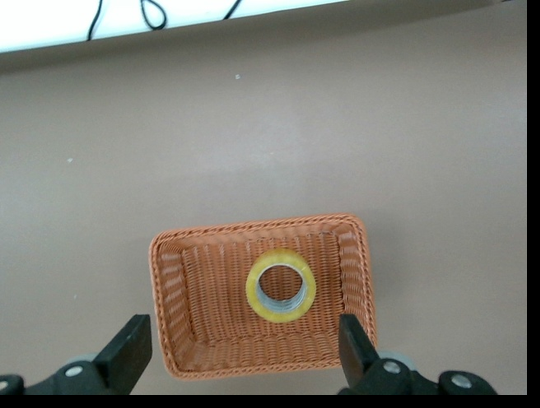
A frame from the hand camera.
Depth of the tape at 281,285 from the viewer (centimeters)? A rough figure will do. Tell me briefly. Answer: Its depth is about 56 centimeters.
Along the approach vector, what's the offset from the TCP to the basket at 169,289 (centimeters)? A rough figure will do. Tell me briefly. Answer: About 35 centimeters, forward only.
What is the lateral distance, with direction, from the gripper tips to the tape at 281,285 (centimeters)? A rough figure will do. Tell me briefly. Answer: That's 4 centimeters right.
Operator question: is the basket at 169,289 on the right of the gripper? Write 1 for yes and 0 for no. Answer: 0
